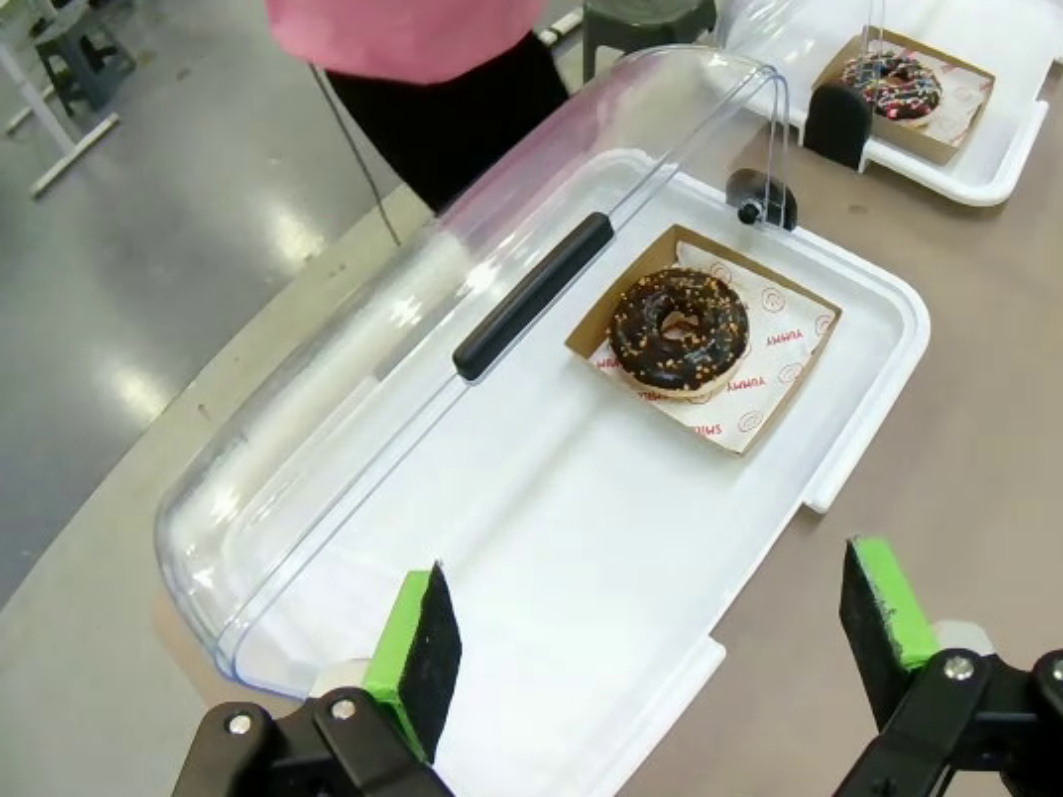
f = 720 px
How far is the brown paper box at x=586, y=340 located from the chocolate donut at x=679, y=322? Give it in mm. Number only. 64
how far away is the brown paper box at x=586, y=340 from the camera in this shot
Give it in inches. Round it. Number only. 19
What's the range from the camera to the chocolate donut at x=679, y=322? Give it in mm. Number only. 482
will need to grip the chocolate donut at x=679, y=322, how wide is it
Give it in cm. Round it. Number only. 9
